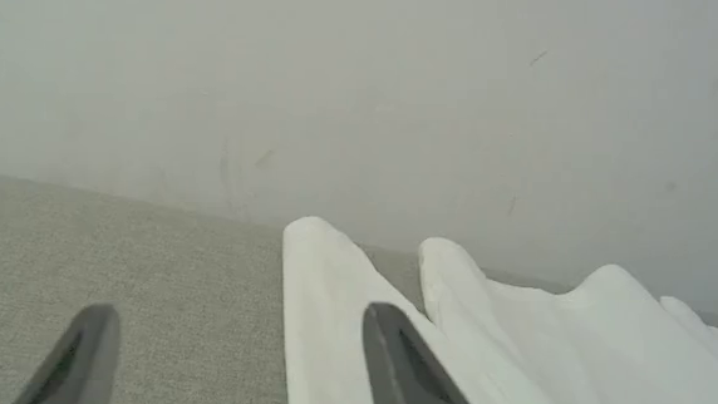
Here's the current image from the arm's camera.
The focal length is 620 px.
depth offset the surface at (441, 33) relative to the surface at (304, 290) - 0.17 m.
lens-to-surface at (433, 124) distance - 0.55 m.
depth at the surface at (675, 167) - 0.57 m.
